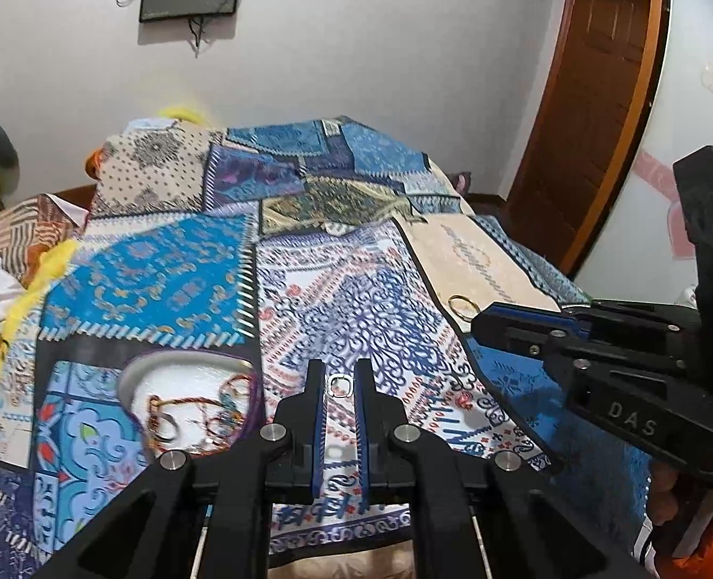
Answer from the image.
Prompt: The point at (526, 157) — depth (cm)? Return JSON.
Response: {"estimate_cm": 185.7}

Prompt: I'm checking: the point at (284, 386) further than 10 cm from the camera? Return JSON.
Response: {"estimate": true}

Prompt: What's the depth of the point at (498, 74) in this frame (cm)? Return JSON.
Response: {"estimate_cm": 150.8}

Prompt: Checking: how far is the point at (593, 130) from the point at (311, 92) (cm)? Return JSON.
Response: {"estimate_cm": 149.9}

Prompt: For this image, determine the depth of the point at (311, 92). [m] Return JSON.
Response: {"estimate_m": 1.287}

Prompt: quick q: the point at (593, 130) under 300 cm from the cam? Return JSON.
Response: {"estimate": true}

